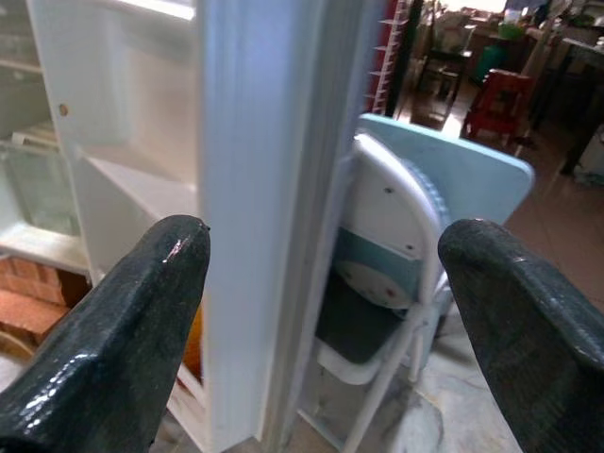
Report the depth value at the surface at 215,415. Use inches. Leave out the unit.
18.8
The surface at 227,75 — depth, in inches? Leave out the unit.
9.7
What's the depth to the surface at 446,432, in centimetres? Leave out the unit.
92.1
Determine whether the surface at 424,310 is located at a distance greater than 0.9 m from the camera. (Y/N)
N
